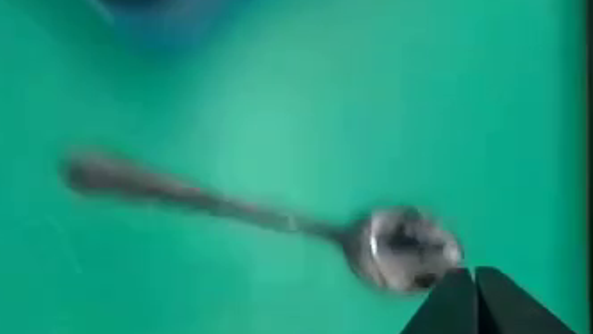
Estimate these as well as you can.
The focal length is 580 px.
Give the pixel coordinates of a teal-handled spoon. Not in the image.
